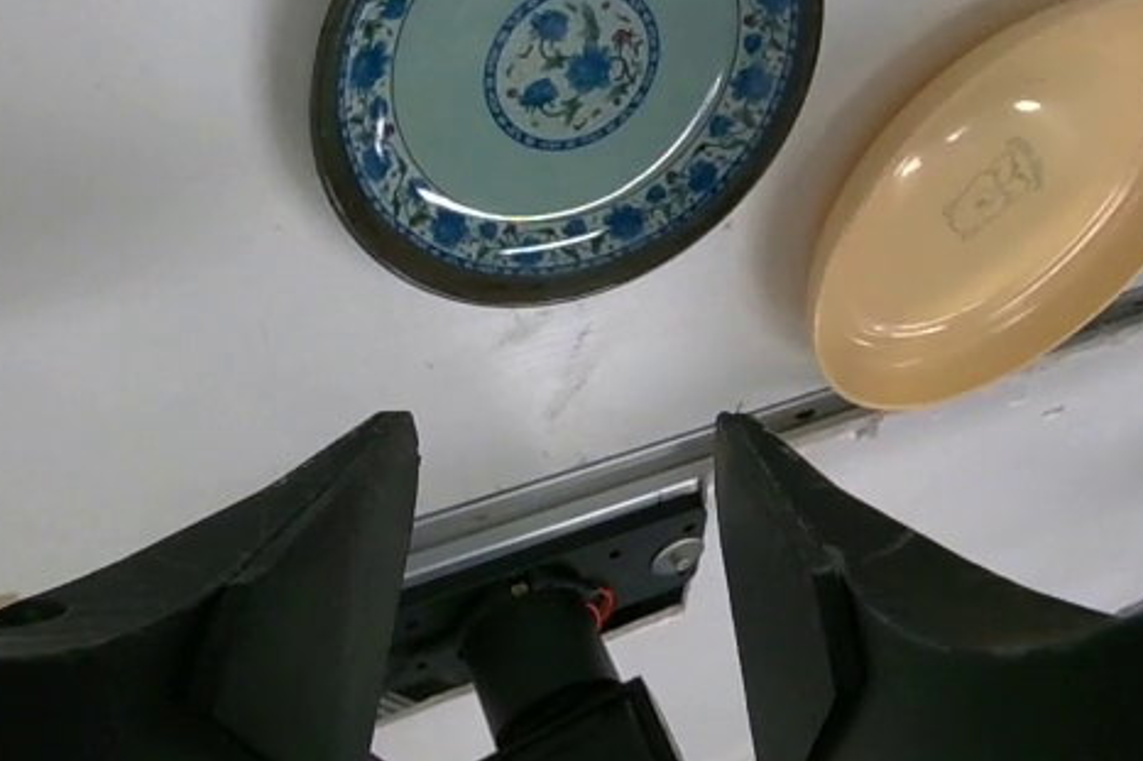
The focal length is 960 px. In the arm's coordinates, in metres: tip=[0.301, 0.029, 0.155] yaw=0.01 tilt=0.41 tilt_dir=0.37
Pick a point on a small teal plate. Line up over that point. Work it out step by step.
Small teal plate: at (571, 42)
Where the gripper would land: (369, 56)
Gap right in the image ~ 0.057 m
Gap up in the image ~ -0.011 m
Image right, in the arm's axes = (cos(yaw), sin(yaw)) = (cos(0.01), sin(0.01)) = (1.000, 0.010)
Image up, in the arm's axes = (-sin(yaw), cos(yaw)) = (-0.010, 1.000)
Move = gap right * image right + gap up * image up = 0.057 * (1.000, 0.010) + (-0.011) * (-0.010, 1.000) = (0.057, -0.010) m
Target = tip + move = (0.301, 0.029) + (0.057, -0.010) = (0.358, 0.019) m
Distance to move = sqrt(0.057**2 + (-0.010)**2) = 0.058 m
Lined up before moving (within 0.02 m)? 0.058 >= 0.02, so no
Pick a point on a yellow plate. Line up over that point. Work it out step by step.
Yellow plate: at (1048, 165)
Where the gripper would land: (369, 56)
Gap right in the image ~ 0.267 m
Gap up in the image ~ -0.107 m
Image right, in the arm's axes = (cos(yaw), sin(yaw)) = (cos(0.01), sin(0.01)) = (1.000, 0.010)
Image up, in the arm's axes = (-sin(yaw), cos(yaw)) = (-0.010, 1.000)
Move = gap right * image right + gap up * image up = 0.267 * (1.000, 0.010) + (-0.107) * (-0.010, 1.000) = (0.268, -0.104) m
Target = tip + move = (0.301, 0.029) + (0.268, -0.104) = (0.569, -0.075) m
Distance to move = sqrt(0.268**2 + (-0.104)**2) = 0.287 m
Lined up before moving (within 0.02 m)? 0.287 >= 0.02, so no
